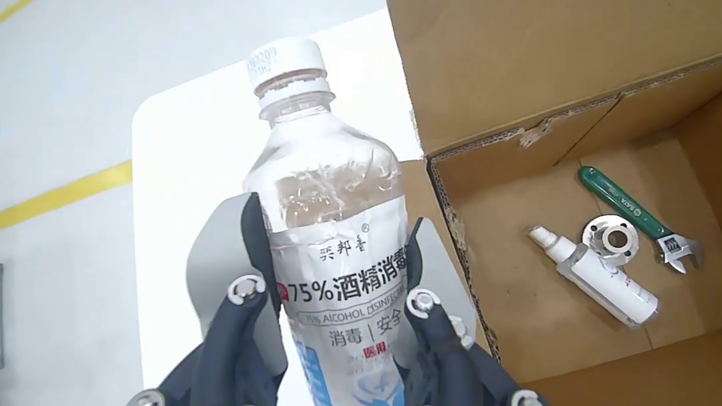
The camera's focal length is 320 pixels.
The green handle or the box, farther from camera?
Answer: the green handle
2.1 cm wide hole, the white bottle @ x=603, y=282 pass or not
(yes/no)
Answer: no
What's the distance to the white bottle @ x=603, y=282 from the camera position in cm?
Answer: roughly 30.9 cm
